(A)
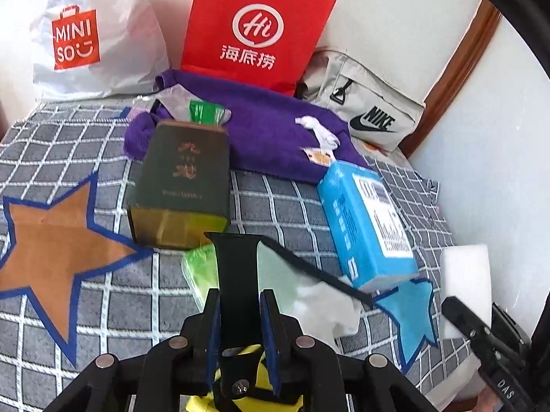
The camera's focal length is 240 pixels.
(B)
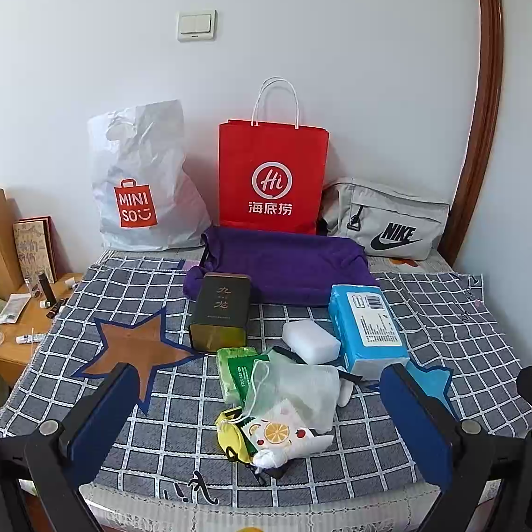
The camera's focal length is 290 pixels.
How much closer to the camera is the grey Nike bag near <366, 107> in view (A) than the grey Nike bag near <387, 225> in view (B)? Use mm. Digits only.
220

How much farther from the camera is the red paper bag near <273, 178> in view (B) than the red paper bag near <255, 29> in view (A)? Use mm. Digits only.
293

